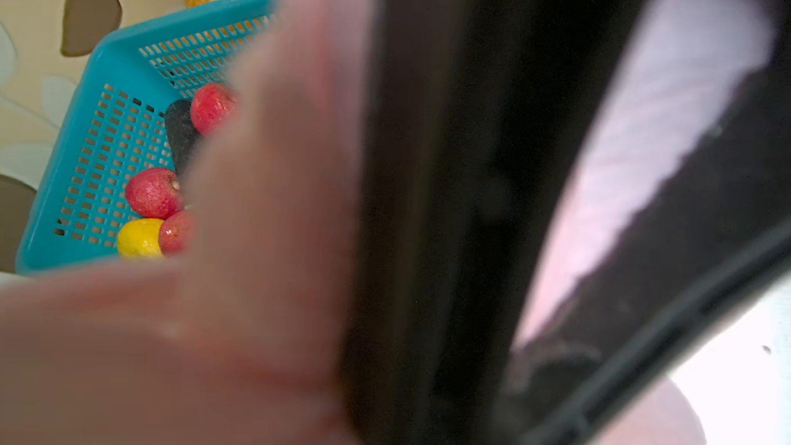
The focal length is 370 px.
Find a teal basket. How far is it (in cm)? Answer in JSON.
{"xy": [154, 60], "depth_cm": 41.6}
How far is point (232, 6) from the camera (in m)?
0.349
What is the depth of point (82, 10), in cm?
45.3
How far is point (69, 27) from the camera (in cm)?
44.2
